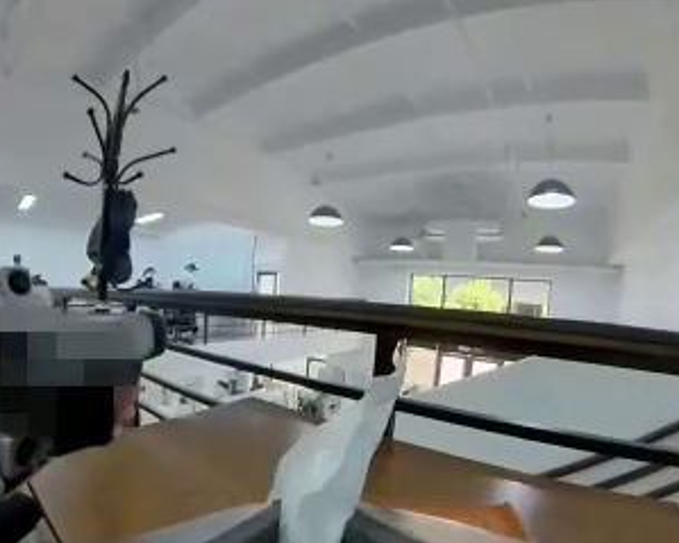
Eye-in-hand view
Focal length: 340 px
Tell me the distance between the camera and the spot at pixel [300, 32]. approximately 3.72m
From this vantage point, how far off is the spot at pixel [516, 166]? approximately 6.01m
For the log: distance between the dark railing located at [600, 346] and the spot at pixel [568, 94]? approximately 4.98m
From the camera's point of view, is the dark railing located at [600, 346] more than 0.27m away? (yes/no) yes
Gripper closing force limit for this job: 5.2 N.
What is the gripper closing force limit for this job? 5.2 N
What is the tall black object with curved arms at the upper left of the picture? A coat rack
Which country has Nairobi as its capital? Kenya
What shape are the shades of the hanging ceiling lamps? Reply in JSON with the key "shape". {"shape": "dome"}
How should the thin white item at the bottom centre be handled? Hold it with a light grip so it doesn't crumple or tear.
